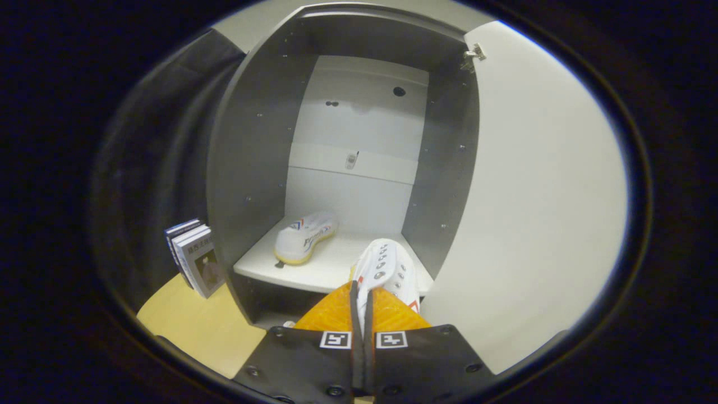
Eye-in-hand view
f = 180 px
### What's the distance between pixel x=417, y=169 and pixel x=280, y=262? (in cm)
About 42.2 cm

### Looking at this photo, what's the depth of pixel x=280, y=262? (in cm)
About 26.7 cm

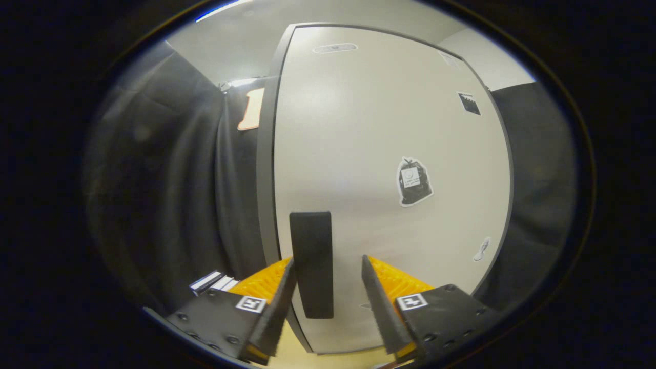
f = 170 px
### What's the distance between pixel x=219, y=142 and pixel x=246, y=191? (in cm)
About 31.3 cm

### Looking at this photo, what's the depth of pixel x=216, y=123? (in cm)
About 63.4 cm

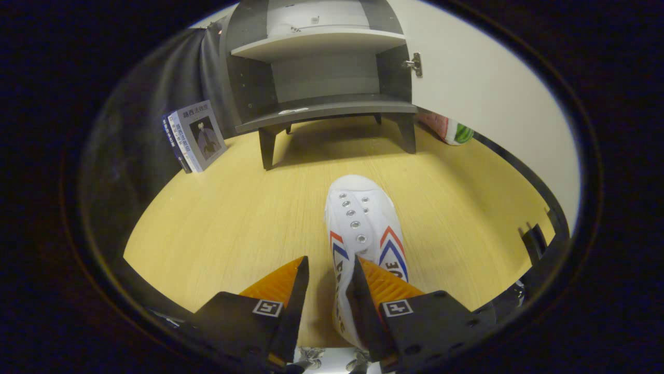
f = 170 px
### What's the distance between pixel x=226, y=181 and pixel x=277, y=72? (in cm)
About 41.7 cm

### Looking at this photo, what's the depth of pixel x=417, y=169? (in cm)
About 29.0 cm

